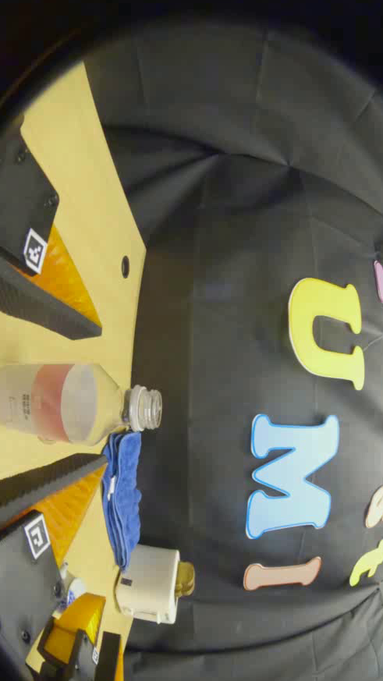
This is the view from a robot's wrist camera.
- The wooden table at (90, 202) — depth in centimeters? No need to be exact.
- 38 cm.
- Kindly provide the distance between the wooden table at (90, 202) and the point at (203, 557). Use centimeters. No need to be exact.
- 97 cm.
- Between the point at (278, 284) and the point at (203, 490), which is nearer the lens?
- The point at (203, 490).
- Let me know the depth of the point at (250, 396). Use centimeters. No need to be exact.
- 63 cm.
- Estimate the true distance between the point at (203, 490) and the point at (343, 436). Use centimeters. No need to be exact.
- 52 cm.
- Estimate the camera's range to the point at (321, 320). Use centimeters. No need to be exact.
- 66 cm.
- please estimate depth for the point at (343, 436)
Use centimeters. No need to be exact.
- 59 cm.
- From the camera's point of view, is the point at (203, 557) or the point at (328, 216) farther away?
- The point at (328, 216).
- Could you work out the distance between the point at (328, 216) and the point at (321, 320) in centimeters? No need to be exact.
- 46 cm.
